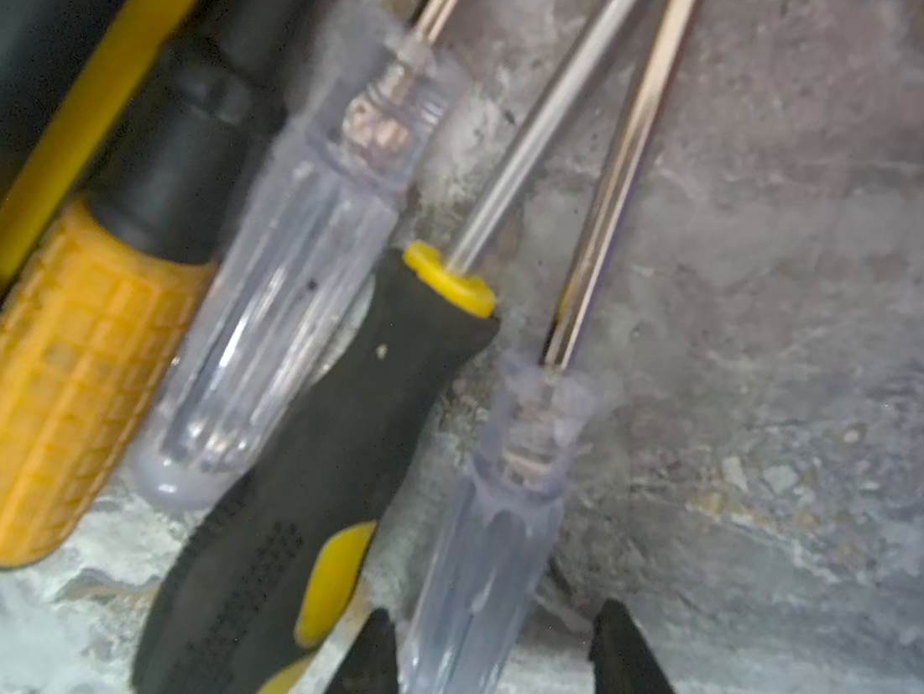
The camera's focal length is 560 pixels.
**If a waterline drawn on the image rose steadily from its bottom edge, which of the orange-handled driver at (59, 391) or the black-and-yellow screwdriver at (285, 522) would it reach last?**
the orange-handled driver

**From the camera's view, the space between the black-and-yellow screwdriver at (285, 522) and the orange-handled driver at (59, 391) lies on which side of the orange-handled driver at (59, 391), right or left?**
right

**On the horizontal interval spanning the centers of the orange-handled driver at (59, 391) and the black-and-yellow screwdriver at (285, 522), which end, left or right, is the black-and-yellow screwdriver at (285, 522) at?**
right

